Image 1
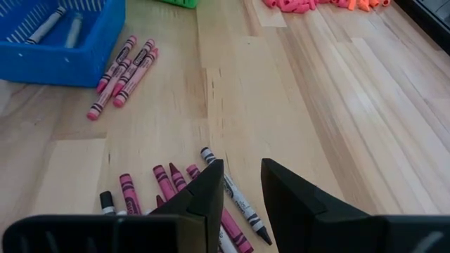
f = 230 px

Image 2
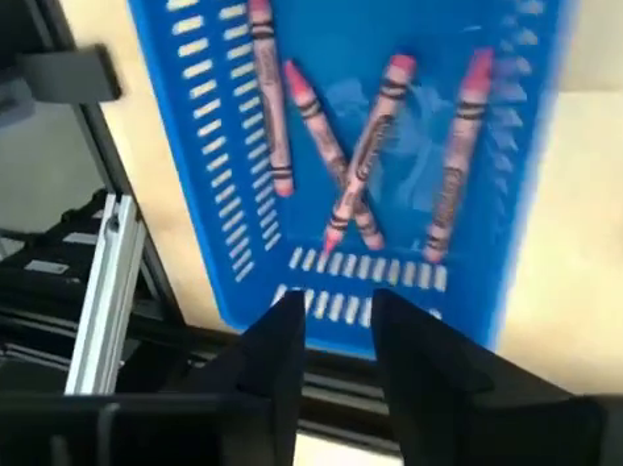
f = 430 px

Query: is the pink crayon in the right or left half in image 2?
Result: right
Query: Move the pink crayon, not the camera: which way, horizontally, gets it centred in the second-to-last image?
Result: right
